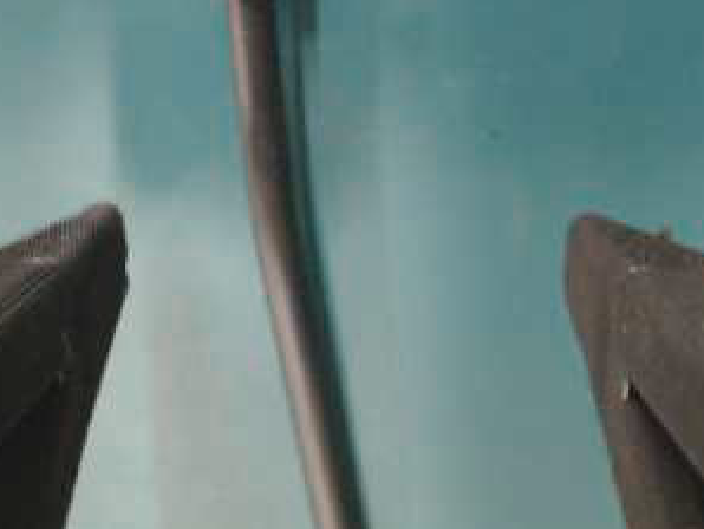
Q: How much distance separates the camera from the point at (1, 270)? Tell me briefly.
A: Depth: 126 mm.
Q: How far would I have to move to get from the point at (497, 426) to the point at (492, 445) in a straight line? Tell me briefly.
A: roughly 3 mm
Q: Let me know the depth of the point at (650, 183). Tell me briefly.
A: It's 178 mm away.
Q: From the point at (1, 270), how far is the point at (331, 88)? Tell me briefly.
A: The distance is about 58 mm.
Q: What's the distance to the point at (265, 331) from the camera position? Tell me briefly.
A: About 187 mm.
Q: What distance separates the point at (492, 445) from the camera? Tell me briefly.
A: Its depth is about 193 mm.
Q: What's the depth to the point at (497, 426)? Tell me briefly.
A: That's 192 mm.
Q: what is distance of the point at (331, 88) to the camera
Tell me briefly.
A: 174 mm or so.
